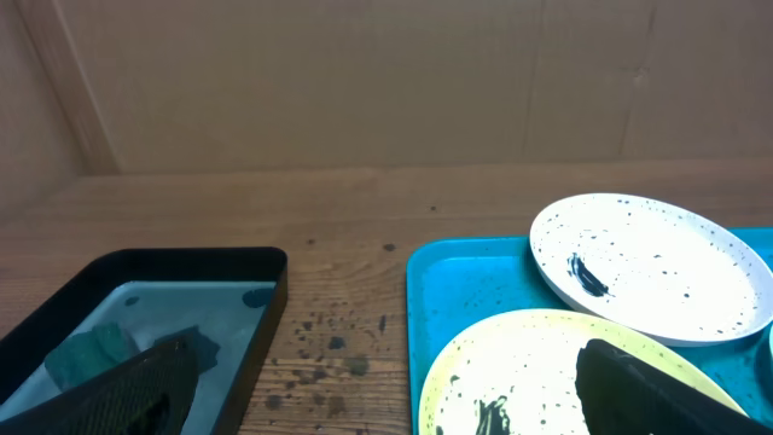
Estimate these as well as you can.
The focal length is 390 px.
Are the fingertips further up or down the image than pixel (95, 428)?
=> up
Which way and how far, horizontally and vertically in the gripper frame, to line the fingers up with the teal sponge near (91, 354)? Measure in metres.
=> left: 0.224m; down: 0.150m
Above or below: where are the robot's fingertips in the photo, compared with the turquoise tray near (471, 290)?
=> below
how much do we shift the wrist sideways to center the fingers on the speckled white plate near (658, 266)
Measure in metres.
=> right: 0.247m
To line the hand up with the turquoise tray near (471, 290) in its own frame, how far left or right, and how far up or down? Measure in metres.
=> right: 0.076m; down: 0.143m
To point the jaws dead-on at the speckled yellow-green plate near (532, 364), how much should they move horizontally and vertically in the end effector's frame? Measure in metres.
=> right: 0.105m; down: 0.146m
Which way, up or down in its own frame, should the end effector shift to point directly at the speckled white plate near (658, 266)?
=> down
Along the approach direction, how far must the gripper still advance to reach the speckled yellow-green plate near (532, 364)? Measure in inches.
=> ~5.4in
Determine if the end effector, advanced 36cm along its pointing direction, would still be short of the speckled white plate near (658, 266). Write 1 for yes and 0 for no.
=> 0
